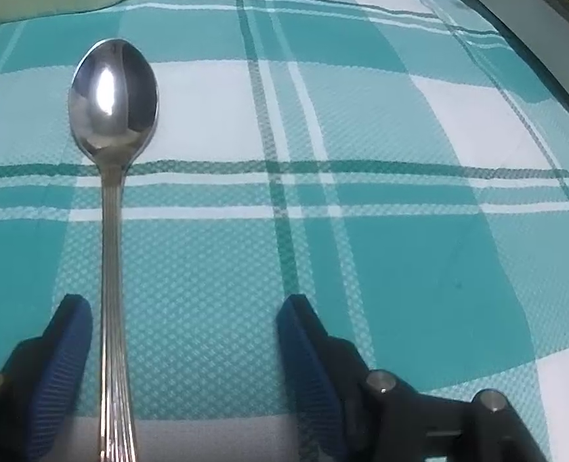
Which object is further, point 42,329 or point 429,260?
point 429,260

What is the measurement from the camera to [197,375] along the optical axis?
11.3 centimetres

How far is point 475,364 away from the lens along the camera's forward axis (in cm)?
13.1

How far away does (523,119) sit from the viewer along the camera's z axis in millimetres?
232

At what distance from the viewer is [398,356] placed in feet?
0.42

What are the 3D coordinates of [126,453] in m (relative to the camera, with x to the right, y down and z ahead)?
(-0.040, 0.064, 0.094)

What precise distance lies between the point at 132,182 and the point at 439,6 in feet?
1.11

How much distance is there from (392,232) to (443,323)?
41mm

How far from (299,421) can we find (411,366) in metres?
0.04

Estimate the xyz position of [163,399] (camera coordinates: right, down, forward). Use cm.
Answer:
(-3.3, 5.0, 10.6)

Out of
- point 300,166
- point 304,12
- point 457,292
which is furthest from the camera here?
point 304,12

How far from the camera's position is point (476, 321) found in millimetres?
141

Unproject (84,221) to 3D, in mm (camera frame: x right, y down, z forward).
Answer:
(-72, -3, 133)

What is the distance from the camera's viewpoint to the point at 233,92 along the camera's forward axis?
19.0 cm

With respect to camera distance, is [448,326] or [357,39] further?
[357,39]

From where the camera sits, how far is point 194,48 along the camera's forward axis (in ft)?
0.68

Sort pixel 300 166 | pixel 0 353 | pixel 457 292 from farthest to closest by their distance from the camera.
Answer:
pixel 300 166 > pixel 457 292 > pixel 0 353

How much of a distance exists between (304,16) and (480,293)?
21.1 centimetres

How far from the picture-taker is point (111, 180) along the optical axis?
0.14m

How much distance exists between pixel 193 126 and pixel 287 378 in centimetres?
11.4

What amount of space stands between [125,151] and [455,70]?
0.741 feet

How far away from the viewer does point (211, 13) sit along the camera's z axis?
23.7 cm
